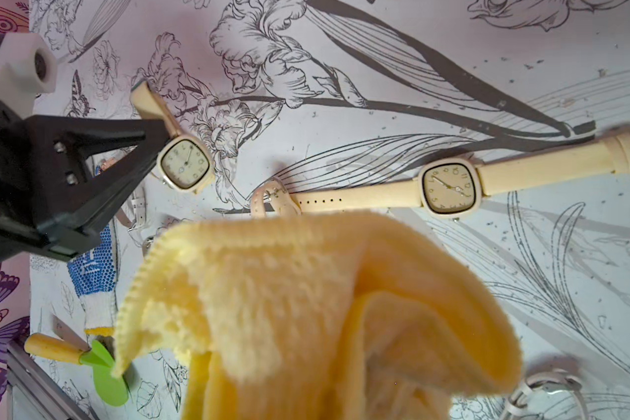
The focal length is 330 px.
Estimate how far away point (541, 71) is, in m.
0.182
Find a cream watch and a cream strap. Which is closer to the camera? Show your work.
Cream watch: at (451, 185), depth ≈ 20.4 cm
Cream strap: at (619, 154), depth ≈ 16.2 cm
Compare the depths: 16.2 < 20.4
Closer to the camera: cream strap
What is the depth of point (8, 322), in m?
0.607
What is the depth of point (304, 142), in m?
0.263
